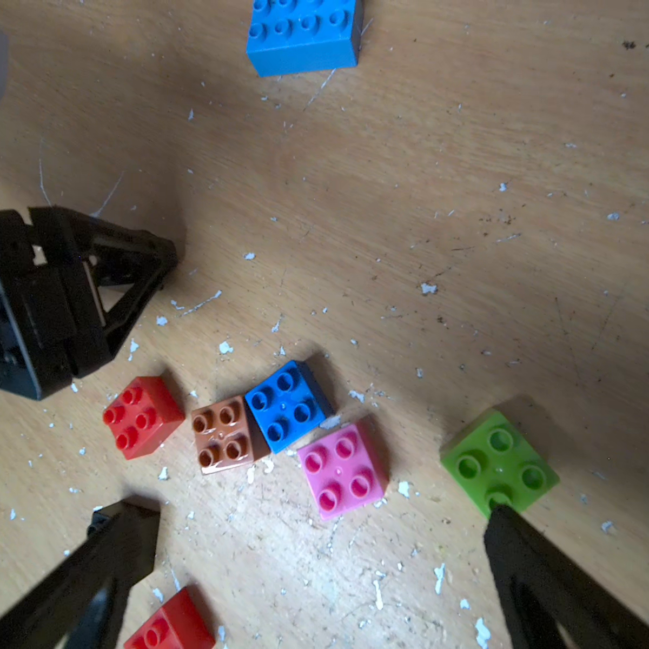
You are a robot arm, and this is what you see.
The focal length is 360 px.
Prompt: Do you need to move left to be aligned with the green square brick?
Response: no

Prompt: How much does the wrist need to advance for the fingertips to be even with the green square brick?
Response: 44 millimetres

